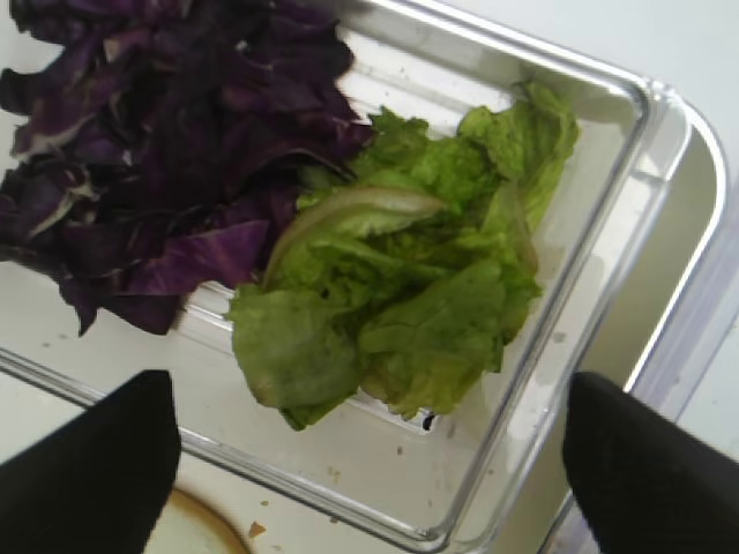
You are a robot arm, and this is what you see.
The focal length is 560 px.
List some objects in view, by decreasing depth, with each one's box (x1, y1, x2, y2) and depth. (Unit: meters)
1. round beige plate: [144, 491, 249, 554], 0.211 m
2. clear plastic tray: [0, 0, 692, 553], 0.207 m
3. purple cabbage: [0, 0, 372, 334], 0.163 m
4. green lettuce: [227, 83, 577, 429], 0.161 m

